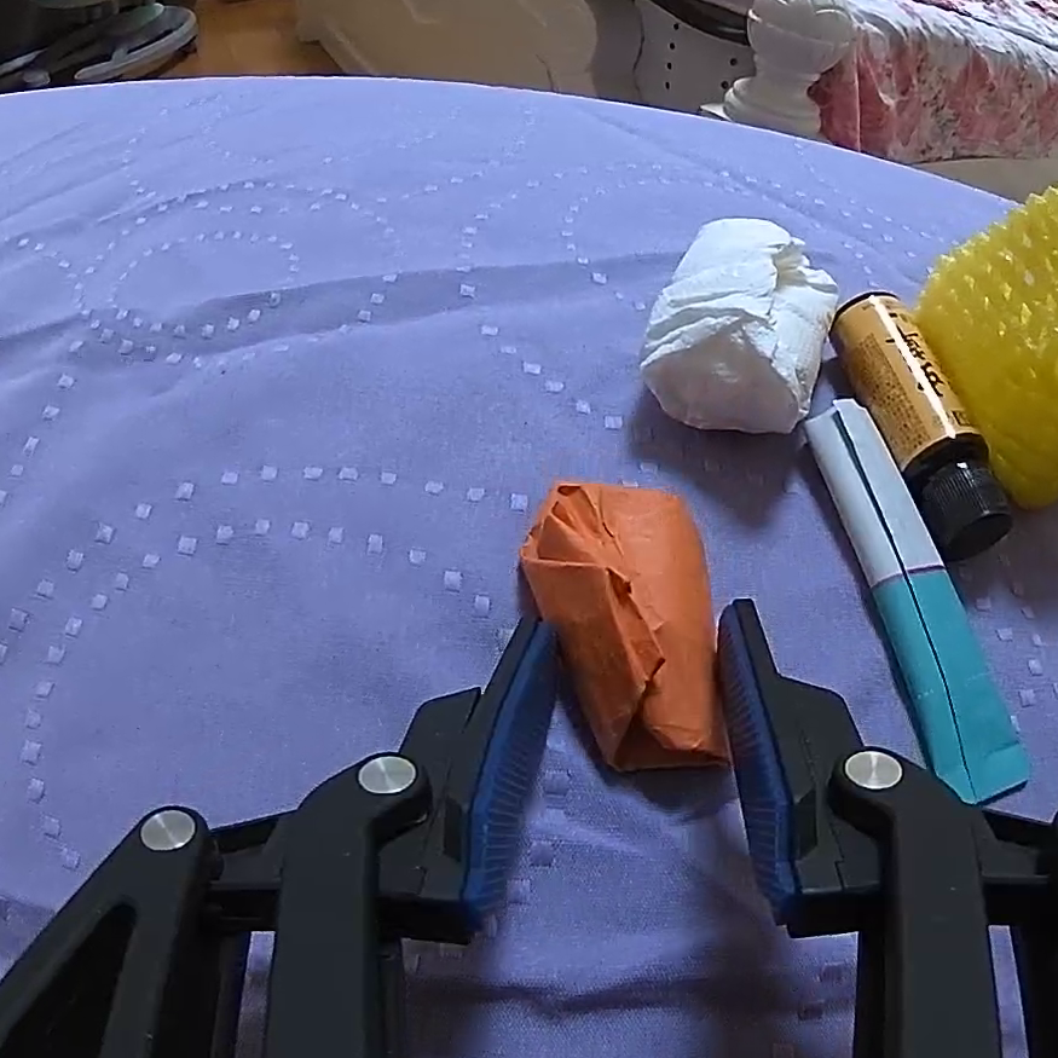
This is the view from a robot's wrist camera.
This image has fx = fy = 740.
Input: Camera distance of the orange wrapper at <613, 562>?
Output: The orange wrapper at <613, 562> sits about 12.2 centimeters away.
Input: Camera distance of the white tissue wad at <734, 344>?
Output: The white tissue wad at <734, 344> sits about 15.2 centimeters away.
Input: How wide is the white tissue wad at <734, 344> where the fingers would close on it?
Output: 4.0 centimeters, roughly.
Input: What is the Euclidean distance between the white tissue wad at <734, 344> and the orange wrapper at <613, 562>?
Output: 5.6 centimeters
